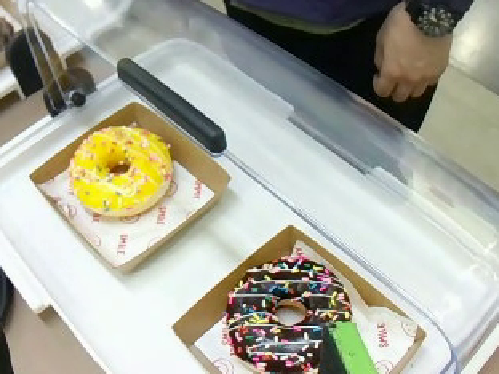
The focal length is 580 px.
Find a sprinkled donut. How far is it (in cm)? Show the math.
Position in the image: (299, 283)
Edges: (250, 365), (319, 263)
Span in the image = √((319 − 250)² + (365 − 263)²) = 123 px
Real span ≈ 9.2 cm
Depth = focal length × real span / span in the image = 580 × 9.2 / 123 = 43.4 cm
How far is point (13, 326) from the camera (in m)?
0.47
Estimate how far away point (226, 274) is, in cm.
47.4
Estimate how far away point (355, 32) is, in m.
0.73
